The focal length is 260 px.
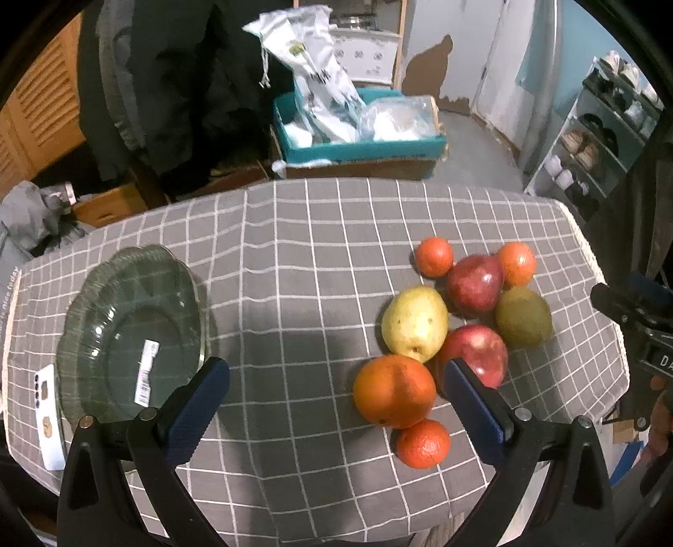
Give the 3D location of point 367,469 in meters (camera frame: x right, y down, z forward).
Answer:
(0.028, 0.160, 0.179)

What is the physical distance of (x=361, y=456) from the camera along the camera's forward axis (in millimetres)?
186

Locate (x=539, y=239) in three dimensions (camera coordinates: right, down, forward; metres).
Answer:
(0.351, -0.076, 0.337)

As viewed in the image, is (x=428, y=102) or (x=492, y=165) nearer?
(x=428, y=102)

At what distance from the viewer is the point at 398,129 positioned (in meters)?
0.477

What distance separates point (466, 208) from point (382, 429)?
316mm

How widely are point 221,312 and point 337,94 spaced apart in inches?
18.36

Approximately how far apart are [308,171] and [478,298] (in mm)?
377

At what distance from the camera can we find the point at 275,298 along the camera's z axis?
0.794 ft

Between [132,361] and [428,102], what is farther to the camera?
[428,102]

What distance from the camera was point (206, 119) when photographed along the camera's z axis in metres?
0.460

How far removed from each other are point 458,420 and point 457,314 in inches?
4.70

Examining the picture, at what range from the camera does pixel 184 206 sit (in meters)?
0.297

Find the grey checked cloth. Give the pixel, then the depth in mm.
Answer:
(294, 252), 273 mm

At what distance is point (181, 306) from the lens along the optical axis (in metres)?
0.231

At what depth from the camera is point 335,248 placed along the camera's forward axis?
29.0 centimetres

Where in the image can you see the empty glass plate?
(130, 328)

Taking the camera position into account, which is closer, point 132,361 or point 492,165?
point 132,361

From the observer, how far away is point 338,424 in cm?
20.0

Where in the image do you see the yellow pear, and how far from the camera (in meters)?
[414,322], 0.197 meters

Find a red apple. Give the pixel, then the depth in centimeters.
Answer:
(477, 358), 18.3 centimeters
